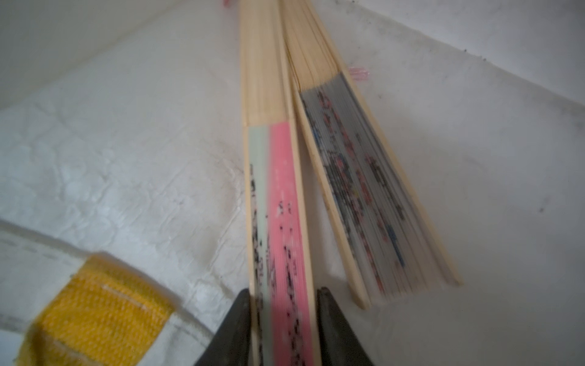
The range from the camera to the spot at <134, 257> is 3.8 in.
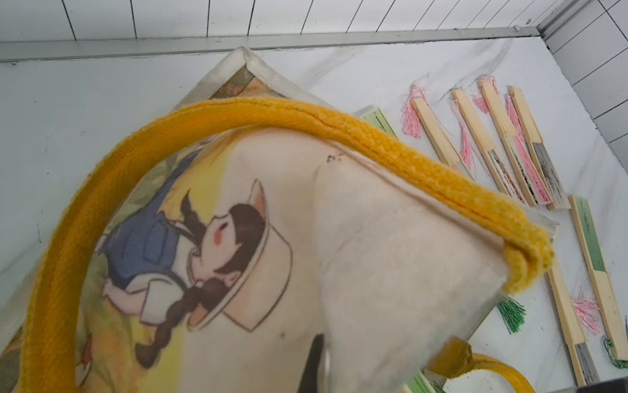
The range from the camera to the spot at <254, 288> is 4.7 in.
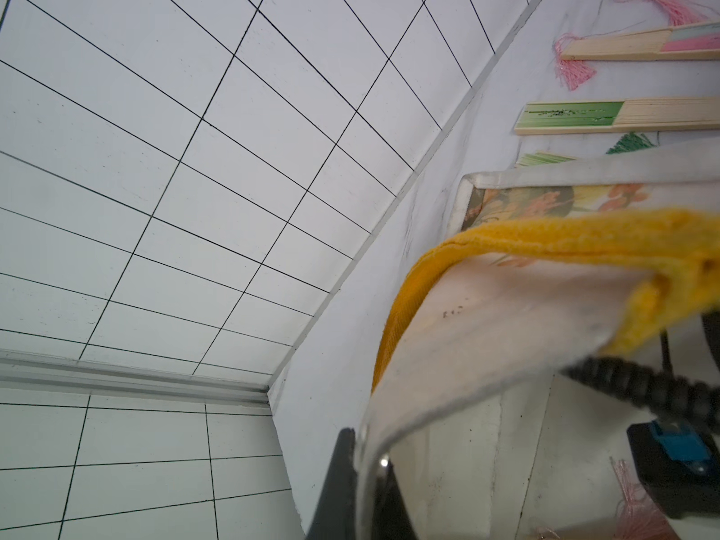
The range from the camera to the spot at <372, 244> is 20.7 in.
